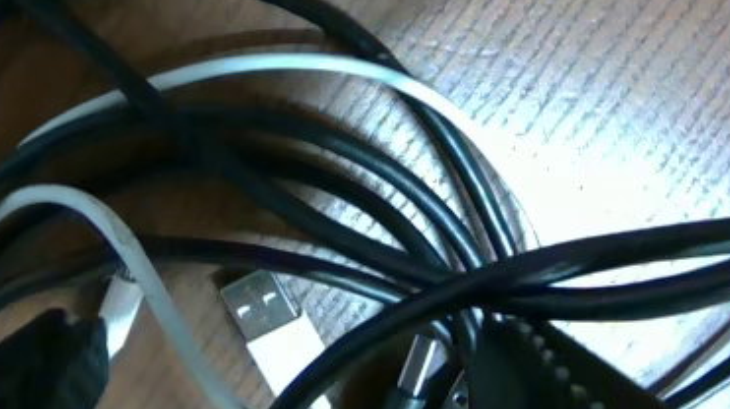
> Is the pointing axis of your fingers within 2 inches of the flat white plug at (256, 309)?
yes
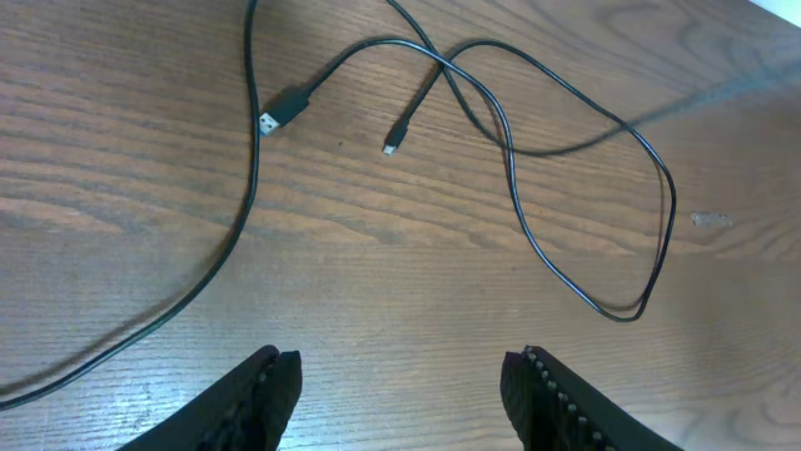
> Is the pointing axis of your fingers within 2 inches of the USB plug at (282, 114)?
no
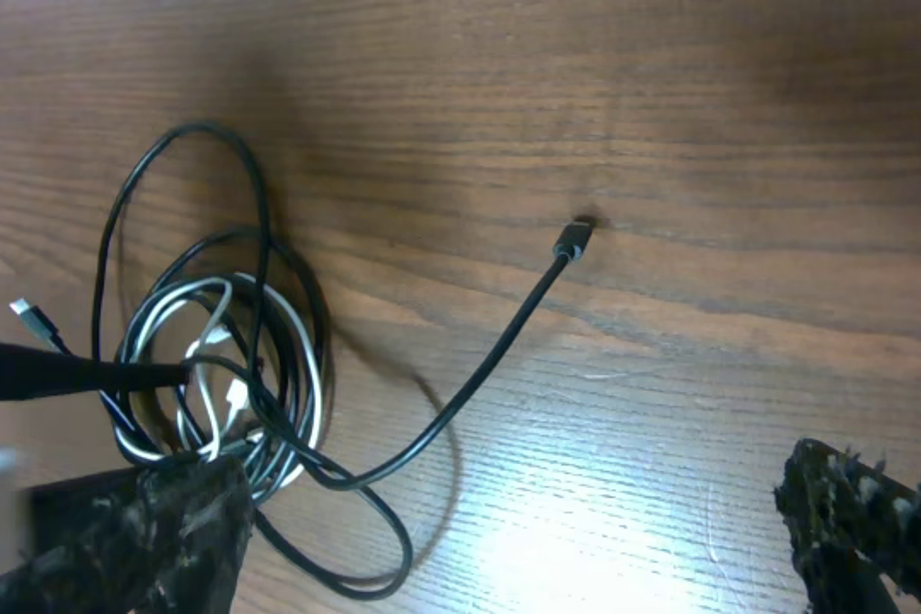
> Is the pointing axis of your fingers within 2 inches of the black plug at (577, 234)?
yes
